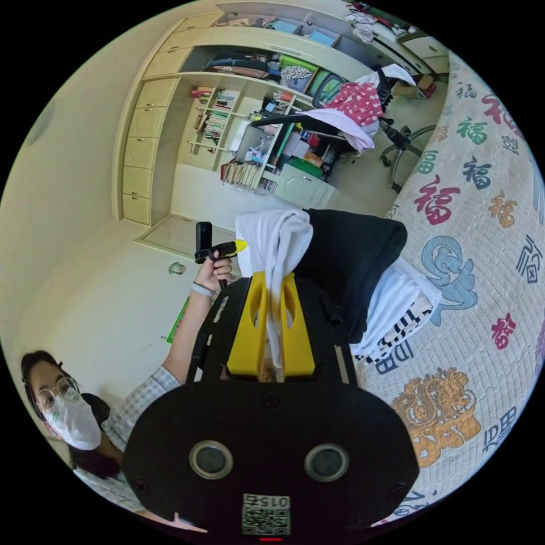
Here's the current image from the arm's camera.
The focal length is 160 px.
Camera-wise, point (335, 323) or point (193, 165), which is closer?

Point (335, 323)

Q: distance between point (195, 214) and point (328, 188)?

About 1.94 m

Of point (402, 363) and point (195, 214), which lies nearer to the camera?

Point (402, 363)

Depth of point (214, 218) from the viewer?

About 2.28 m

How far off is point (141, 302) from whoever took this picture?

About 1.04 m

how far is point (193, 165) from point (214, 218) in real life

About 0.86 m

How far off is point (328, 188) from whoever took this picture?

About 1.54 m

